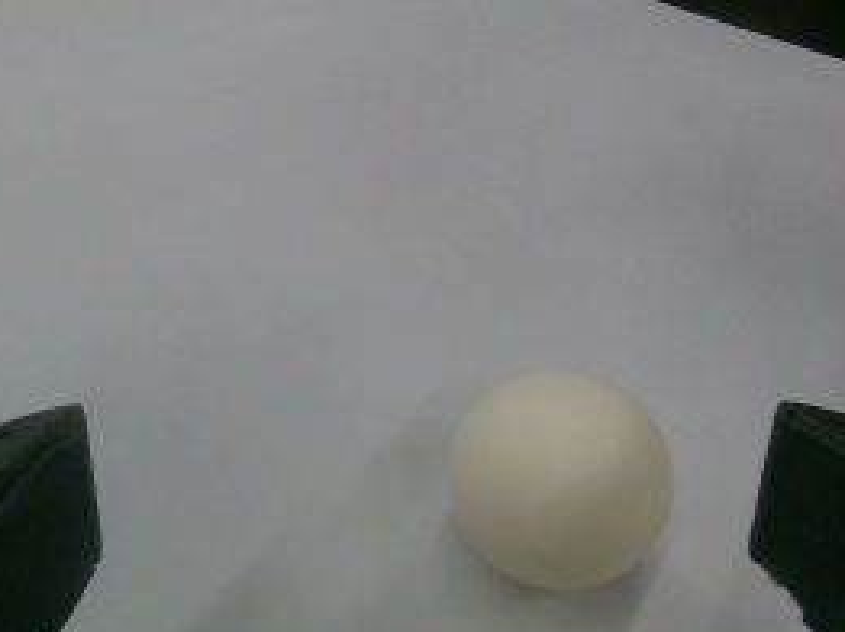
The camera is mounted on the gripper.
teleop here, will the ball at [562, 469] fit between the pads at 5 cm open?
Yep.
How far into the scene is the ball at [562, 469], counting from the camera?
115 mm.
